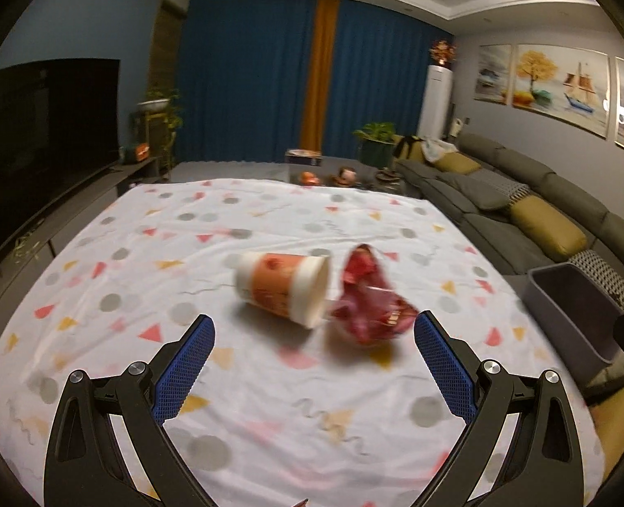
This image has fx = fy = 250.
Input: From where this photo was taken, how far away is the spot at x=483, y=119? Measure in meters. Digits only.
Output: 2.079
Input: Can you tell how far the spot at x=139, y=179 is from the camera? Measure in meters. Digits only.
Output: 1.584
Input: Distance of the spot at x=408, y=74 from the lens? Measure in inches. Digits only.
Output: 99.3
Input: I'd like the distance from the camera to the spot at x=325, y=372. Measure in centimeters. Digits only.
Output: 20.1
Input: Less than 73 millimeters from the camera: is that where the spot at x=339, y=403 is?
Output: no
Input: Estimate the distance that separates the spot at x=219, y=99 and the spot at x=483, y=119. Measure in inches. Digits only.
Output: 126.4
